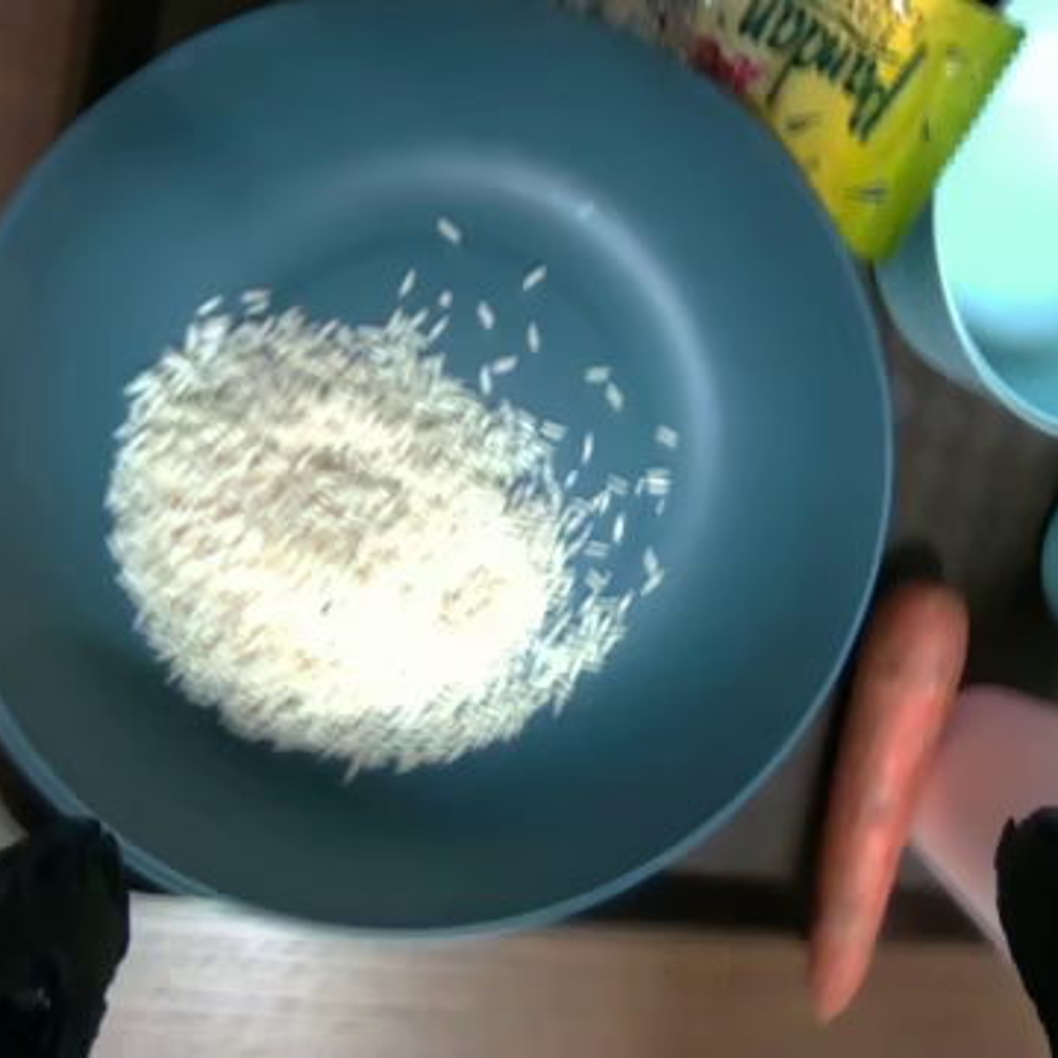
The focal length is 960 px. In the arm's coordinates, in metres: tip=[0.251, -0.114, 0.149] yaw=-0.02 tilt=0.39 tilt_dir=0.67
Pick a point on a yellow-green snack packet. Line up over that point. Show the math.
Yellow-green snack packet: at (871, 74)
Going straight down, the gripper lands at: (365, 546)
Gap right in the picture: about 0.107 m
Gap up in the picture: about 0.107 m
Picture right, in the arm's axes = (cos(yaw), sin(yaw)) = (cos(-0.02), sin(-0.02)) = (1.000, -0.020)
Picture up, in the arm's axes = (-sin(yaw), cos(yaw)) = (0.020, 1.000)
Move = gap right * picture right + gap up * picture up = 0.107 * (1.000, -0.020) + 0.107 * (0.020, 1.000) = (0.109, 0.105) m
Goal = tip + move = (0.251, -0.114) + (0.109, 0.105) = (0.360, -0.009) m
Length of the move = sqrt(0.109^2 + 0.105^2) = 0.151 m
Lined up to begin with (within 0.02 m)? 0.151 >= 0.02, so no
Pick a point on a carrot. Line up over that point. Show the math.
Carrot: at (909, 671)
Going straight down, the gripper lands at: (365, 546)
Gap right in the picture: about 0.149 m
Gap up in the picture: about -0.041 m
Picture right, in the arm's axes = (cos(yaw), sin(yaw)) = (cos(-0.02), sin(-0.02)) = (1.000, -0.020)
Picture up, in the arm's axes = (-sin(yaw), cos(yaw)) = (0.020, 1.000)
Move = gap right * picture right + gap up * picture up = 0.149 * (1.000, -0.020) + (-0.041) * (0.020, 1.000) = (0.148, -0.044) m
Goal = tip + move = (0.251, -0.114) + (0.148, -0.044) = (0.399, -0.158) m
Length of the move = sqrt(0.148^2 + (-0.044)^2) = 0.154 m
Lined up to begin with (within 0.02 m)? 0.154 >= 0.02, so no
